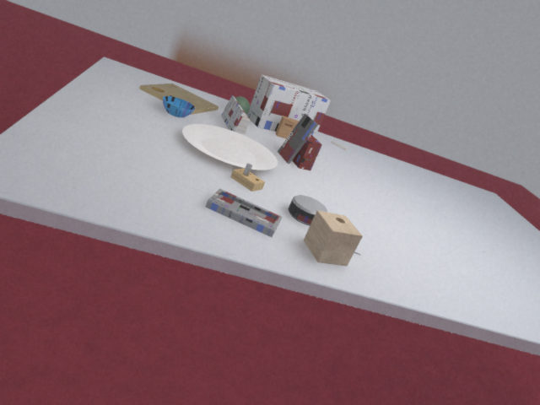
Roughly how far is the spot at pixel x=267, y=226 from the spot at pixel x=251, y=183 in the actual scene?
19 centimeters
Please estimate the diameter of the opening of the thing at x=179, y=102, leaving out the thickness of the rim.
9 centimeters
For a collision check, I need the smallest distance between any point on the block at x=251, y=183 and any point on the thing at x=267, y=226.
9 centimeters
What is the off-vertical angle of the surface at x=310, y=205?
90 degrees
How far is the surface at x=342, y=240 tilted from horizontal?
90 degrees
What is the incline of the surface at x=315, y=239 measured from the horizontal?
90 degrees
